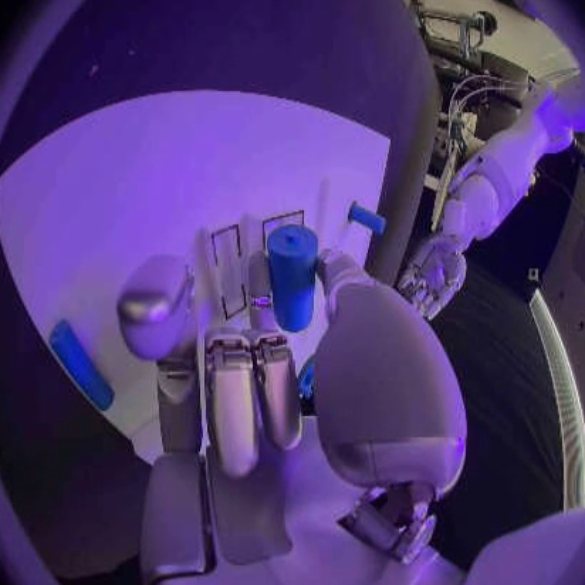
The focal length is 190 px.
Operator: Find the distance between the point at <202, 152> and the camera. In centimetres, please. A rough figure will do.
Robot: 9 cm
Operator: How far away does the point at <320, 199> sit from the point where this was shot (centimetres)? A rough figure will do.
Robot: 18 cm
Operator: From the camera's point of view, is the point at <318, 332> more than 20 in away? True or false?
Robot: false
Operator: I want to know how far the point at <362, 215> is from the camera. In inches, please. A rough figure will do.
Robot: 8 in
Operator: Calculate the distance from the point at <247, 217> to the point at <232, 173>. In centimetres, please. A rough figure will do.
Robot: 3 cm
